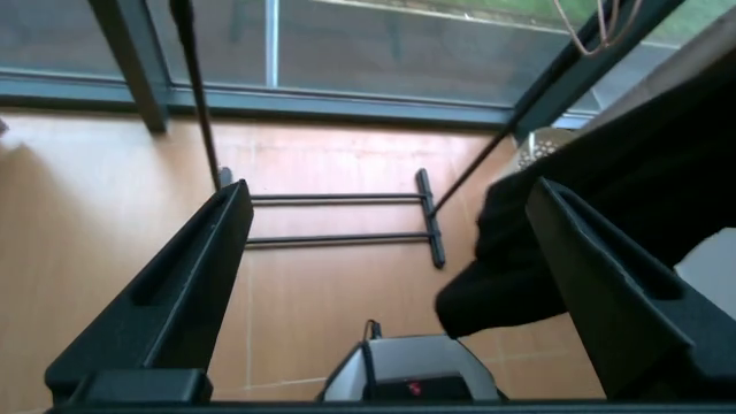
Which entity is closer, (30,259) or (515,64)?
(30,259)

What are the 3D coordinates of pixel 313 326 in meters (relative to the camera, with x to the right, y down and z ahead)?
(-0.167, 0.383, 1.208)

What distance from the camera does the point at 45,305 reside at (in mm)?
1074

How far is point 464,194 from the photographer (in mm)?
1569

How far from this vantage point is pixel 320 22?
1246 millimetres

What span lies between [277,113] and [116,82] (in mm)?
594

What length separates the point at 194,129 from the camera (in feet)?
4.676

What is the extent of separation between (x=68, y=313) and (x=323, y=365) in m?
0.763

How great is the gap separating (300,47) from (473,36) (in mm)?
630

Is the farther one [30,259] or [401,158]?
[401,158]

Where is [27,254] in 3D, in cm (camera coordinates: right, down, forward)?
(-102.6, 14.4, 112.3)

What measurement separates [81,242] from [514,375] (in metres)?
1.492

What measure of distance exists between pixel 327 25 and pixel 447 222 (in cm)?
84.7

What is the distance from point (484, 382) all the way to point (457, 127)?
110.8 cm

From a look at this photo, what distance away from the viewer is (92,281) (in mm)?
1127

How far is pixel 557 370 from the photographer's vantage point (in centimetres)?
131.7

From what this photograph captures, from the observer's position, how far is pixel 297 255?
1.297 meters

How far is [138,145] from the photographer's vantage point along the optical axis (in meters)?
1.349

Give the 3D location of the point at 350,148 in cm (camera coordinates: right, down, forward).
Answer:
(-6.1, -24.2, 154.1)

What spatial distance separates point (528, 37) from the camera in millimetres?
1387
